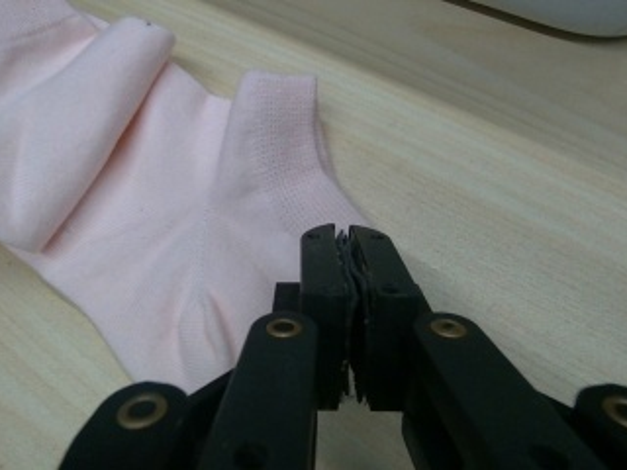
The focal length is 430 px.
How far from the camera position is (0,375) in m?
0.12

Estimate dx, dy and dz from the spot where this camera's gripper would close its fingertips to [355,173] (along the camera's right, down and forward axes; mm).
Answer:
(6, -25, 18)

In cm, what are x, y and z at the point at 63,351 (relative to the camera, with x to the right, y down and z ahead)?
(-6.9, 3.2, 11.6)

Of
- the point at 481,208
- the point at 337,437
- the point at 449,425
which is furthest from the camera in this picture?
the point at 481,208

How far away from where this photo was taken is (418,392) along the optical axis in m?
0.07

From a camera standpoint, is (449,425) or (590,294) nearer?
(449,425)

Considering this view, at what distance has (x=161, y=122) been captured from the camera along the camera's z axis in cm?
13.9

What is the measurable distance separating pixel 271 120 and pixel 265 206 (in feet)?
0.07

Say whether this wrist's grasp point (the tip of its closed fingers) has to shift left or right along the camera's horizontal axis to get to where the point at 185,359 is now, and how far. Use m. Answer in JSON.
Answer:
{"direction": "left", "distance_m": 0.036}

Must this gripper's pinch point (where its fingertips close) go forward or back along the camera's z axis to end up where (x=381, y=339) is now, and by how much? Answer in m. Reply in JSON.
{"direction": "back", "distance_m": 0.041}

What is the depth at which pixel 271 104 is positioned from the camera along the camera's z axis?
0.11 m

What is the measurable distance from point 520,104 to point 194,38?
119 mm

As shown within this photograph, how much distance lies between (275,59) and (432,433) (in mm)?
132

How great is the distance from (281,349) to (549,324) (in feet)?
0.26

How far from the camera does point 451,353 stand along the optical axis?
0.06 meters

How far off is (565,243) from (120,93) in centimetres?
13.8

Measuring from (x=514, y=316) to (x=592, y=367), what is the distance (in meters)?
0.02

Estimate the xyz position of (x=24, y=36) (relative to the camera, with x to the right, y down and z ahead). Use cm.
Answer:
(-9.8, -6.7, 14.1)

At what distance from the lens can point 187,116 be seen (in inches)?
5.54

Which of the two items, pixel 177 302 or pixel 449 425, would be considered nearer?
pixel 449 425

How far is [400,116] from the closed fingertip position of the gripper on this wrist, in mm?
56

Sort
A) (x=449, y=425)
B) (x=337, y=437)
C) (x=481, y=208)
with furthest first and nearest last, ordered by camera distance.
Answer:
(x=481, y=208), (x=337, y=437), (x=449, y=425)

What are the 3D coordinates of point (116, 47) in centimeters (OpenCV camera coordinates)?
(-6.3, -6.0, 13.4)

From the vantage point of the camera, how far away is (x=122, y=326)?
0.382 ft

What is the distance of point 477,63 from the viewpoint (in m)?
0.14

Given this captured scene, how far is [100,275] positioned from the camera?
4.83 inches

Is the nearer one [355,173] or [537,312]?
[537,312]
